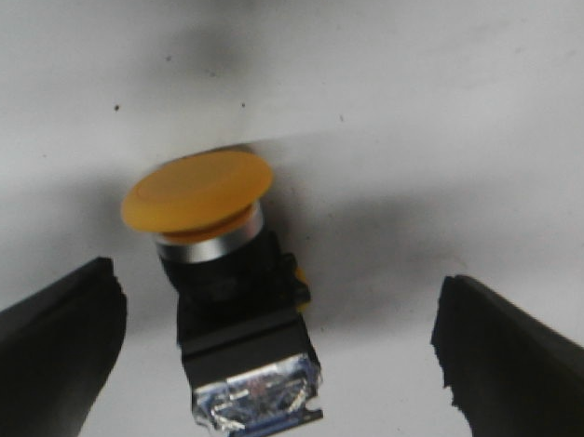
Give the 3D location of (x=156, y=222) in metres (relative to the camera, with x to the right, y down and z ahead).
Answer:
(-0.031, 0.001, 0.105)

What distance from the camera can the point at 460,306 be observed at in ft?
0.307

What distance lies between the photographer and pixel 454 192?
0.484 feet

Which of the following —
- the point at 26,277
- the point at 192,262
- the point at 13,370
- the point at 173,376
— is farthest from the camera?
the point at 173,376

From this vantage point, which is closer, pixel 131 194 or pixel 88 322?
pixel 88 322

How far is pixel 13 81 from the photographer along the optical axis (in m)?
0.116

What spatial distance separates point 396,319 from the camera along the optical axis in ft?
0.525

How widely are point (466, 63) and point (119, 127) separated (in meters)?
0.101

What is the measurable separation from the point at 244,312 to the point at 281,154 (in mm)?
46

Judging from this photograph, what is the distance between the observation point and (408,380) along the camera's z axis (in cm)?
17.0

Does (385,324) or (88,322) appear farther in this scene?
(385,324)

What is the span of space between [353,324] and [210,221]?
0.074m

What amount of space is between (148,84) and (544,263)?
0.143 m

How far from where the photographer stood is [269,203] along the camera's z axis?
139 millimetres

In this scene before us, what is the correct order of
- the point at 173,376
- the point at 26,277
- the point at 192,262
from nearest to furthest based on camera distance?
the point at 192,262, the point at 26,277, the point at 173,376

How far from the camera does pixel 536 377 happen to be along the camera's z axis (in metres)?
0.072

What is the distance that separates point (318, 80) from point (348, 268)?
0.061 m

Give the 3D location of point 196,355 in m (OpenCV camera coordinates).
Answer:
(-0.025, 0.036, 0.121)

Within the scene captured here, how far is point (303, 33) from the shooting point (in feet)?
0.409

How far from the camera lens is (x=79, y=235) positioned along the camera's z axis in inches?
5.19

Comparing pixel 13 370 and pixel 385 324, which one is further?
pixel 385 324

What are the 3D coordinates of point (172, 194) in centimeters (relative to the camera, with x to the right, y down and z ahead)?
(-2.8, -0.6, 10.8)
